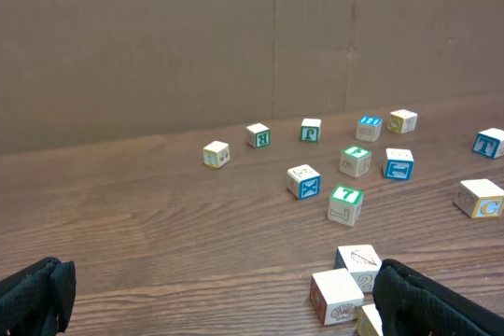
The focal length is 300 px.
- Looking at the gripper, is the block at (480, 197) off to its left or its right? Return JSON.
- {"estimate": "right"}
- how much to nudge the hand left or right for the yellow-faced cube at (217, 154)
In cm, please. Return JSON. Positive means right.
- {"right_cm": 0.6}
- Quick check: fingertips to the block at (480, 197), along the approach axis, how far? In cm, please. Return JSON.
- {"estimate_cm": 20.0}
